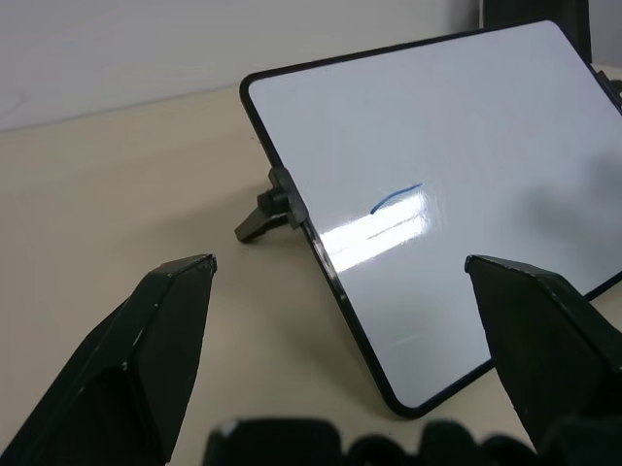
Depth to the stroke at (x=391, y=195), please.
Answer: 212 mm
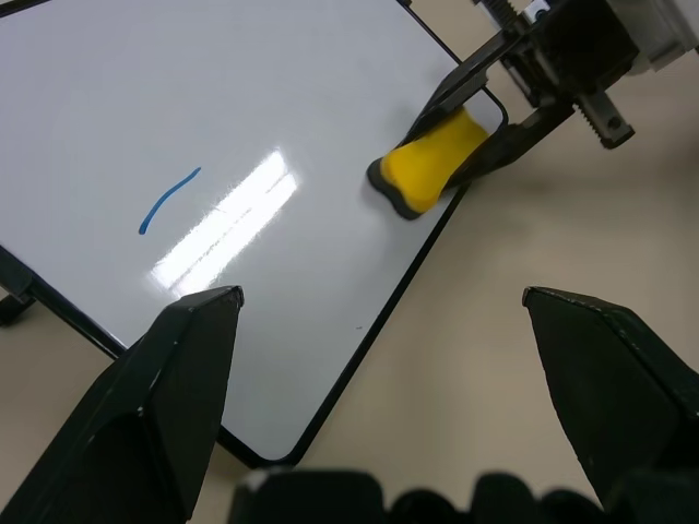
Depth to the eraser at (x=428, y=161), please.
Answer: 221 mm
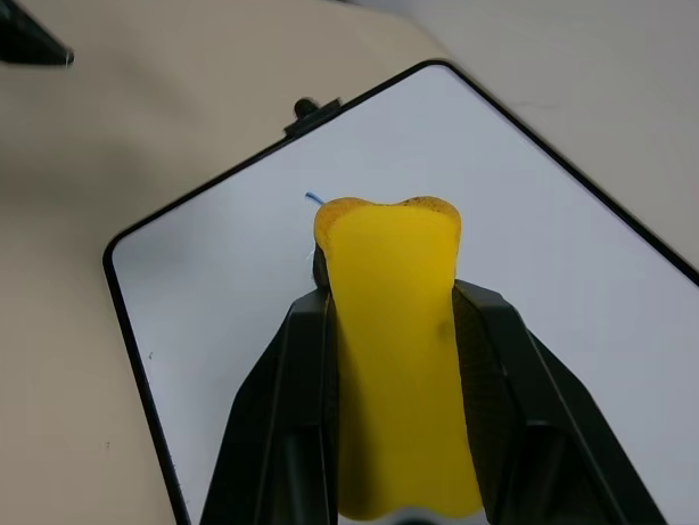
Depth to the eraser at (x=389, y=363), please.
Answer: 91 mm
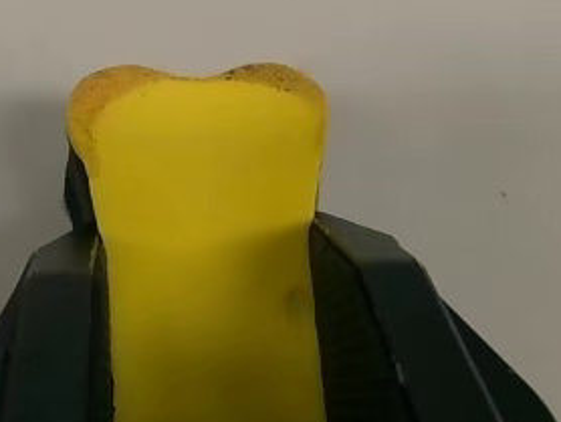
Depth to the small yellow eraser at (x=198, y=158), please.
Answer: 99 mm
